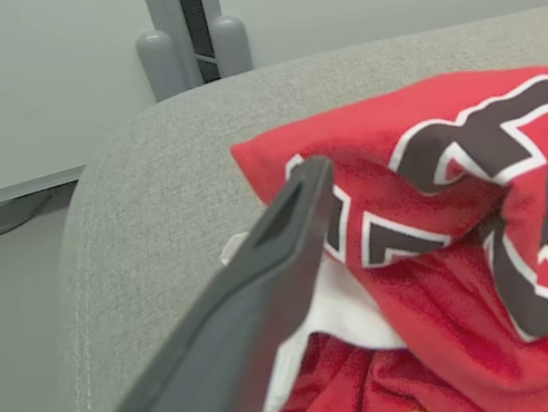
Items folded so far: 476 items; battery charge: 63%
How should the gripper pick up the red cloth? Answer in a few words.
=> Pinch a raised fold and lift
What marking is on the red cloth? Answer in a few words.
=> Dark shapes with white outlines
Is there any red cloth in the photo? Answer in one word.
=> Yes
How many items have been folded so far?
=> So far, 476 items have been folded.
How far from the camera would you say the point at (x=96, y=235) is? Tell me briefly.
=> 345 millimeters or so.
